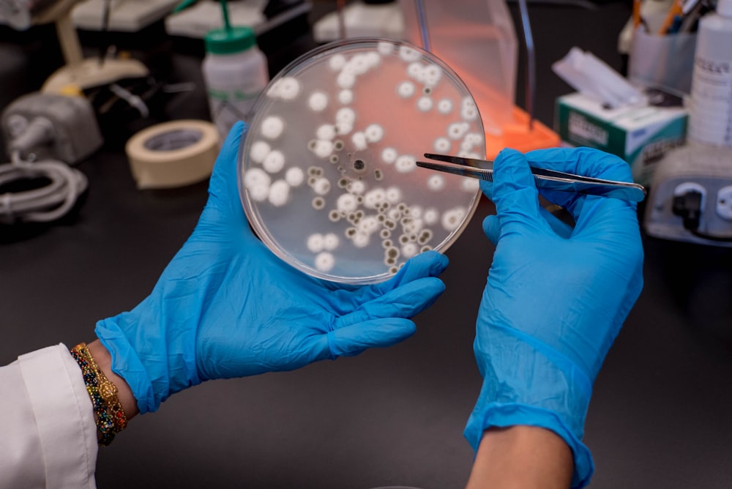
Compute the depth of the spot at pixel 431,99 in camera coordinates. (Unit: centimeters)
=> 70.0
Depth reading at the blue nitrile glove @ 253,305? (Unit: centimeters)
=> 68.8
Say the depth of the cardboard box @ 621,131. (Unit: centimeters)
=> 83.4
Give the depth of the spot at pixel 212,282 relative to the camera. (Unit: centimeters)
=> 70.1
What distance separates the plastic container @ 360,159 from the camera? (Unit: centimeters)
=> 70.2
